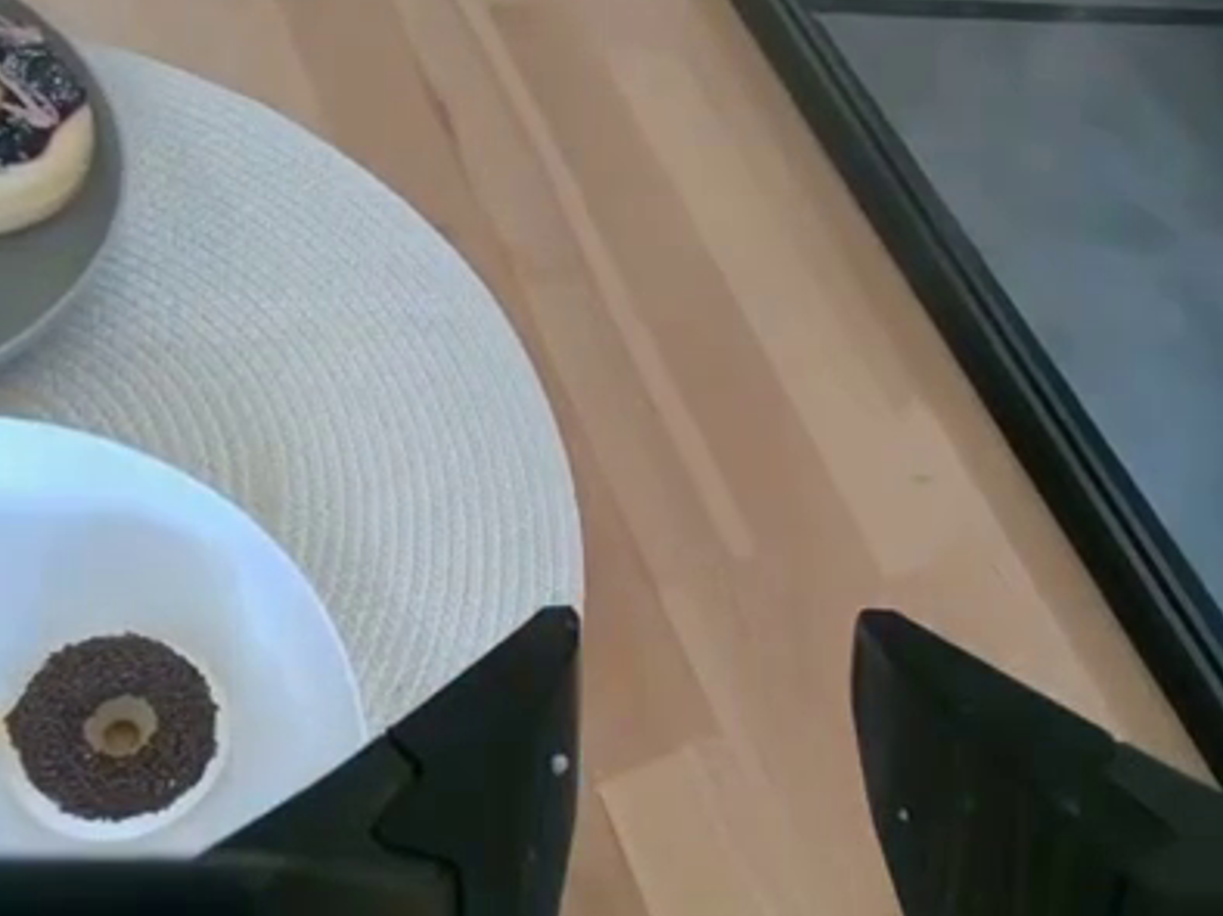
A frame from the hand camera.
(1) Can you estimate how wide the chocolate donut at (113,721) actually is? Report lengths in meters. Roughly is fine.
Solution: About 0.05 m.
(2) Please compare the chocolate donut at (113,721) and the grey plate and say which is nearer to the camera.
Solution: The chocolate donut.
